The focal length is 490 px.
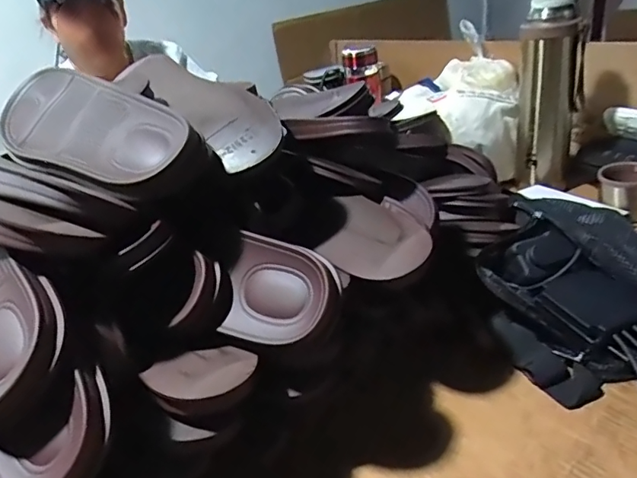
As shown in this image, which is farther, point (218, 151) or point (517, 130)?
point (517, 130)

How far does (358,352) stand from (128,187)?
0.830ft

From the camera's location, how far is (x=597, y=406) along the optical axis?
438 millimetres

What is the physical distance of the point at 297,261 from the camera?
0.36m

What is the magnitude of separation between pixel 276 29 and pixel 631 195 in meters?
1.86

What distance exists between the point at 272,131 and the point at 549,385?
35.0cm

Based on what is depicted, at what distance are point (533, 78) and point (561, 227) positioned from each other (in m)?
0.31

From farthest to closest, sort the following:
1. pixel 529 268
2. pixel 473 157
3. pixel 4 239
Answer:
pixel 473 157 → pixel 529 268 → pixel 4 239

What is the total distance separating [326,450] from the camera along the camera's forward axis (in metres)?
0.42

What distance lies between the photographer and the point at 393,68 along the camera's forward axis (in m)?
1.12

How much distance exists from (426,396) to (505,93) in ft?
1.87

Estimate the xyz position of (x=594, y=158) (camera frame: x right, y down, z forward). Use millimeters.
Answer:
(437, -127, 779)

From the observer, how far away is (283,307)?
357 millimetres

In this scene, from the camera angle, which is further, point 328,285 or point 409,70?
point 409,70

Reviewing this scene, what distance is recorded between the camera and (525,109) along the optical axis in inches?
30.11

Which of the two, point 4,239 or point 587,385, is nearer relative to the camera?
point 4,239

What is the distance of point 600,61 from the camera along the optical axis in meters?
0.77

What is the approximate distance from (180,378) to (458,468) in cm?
24.1

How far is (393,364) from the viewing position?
0.47 m

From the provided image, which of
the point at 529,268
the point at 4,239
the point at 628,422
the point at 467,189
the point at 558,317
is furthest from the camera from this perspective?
the point at 467,189

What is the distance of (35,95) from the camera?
19.21 inches

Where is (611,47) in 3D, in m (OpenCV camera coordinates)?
(0.438, -0.286, 0.736)

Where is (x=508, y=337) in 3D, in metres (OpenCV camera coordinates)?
(0.196, 0.102, 0.508)
